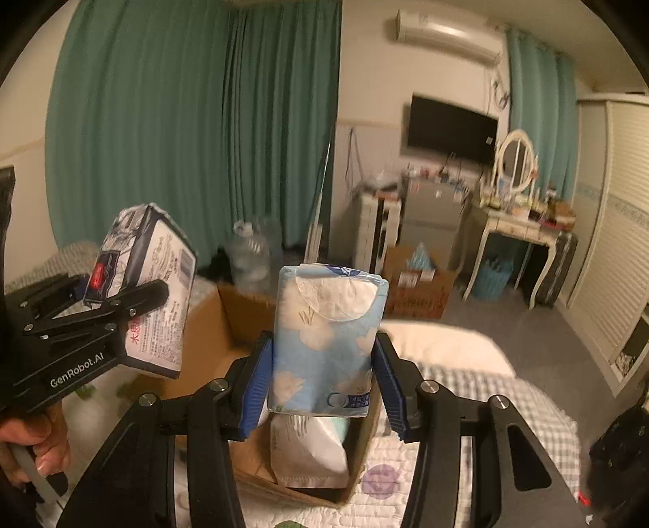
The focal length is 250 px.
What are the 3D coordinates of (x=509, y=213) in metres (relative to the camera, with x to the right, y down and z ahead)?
(1.324, -0.416, 1.383)

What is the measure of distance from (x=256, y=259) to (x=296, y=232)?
0.69 metres

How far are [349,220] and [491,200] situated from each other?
3.746 ft

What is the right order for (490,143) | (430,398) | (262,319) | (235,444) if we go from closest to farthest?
1. (430,398)
2. (235,444)
3. (262,319)
4. (490,143)

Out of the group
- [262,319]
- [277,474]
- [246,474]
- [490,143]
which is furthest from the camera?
[490,143]

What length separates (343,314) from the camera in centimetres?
10.3

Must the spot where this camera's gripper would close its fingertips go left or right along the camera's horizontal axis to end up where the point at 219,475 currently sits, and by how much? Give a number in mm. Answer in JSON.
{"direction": "left", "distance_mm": 25}

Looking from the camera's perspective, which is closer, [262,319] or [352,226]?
[262,319]

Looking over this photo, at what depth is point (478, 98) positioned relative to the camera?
4.316ft

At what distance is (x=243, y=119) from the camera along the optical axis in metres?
1.70

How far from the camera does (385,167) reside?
5.684ft

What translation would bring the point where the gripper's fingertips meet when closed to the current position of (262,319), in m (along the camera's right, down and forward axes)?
(-0.074, 0.019, 0.158)

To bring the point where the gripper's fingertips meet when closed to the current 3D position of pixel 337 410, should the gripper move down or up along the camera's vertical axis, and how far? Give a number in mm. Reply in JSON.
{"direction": "down", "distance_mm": 25}

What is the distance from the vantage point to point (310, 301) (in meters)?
0.10

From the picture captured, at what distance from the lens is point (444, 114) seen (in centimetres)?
140.1

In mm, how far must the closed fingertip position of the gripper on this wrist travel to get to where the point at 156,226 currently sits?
142

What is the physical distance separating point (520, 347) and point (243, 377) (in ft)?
5.83

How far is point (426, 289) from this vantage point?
1.32m

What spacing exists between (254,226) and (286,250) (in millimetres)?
611

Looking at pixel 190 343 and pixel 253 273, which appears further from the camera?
pixel 253 273

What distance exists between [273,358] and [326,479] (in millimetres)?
150

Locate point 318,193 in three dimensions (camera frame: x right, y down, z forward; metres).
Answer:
(-0.039, -0.624, 1.926)

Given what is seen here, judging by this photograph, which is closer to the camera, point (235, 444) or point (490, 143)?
point (235, 444)

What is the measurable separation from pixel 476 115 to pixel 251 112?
1.78m

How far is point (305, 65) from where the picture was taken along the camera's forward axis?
58.81 inches

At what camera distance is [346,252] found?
208.6cm

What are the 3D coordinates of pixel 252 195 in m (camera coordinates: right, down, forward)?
(-0.609, -0.654, 2.015)
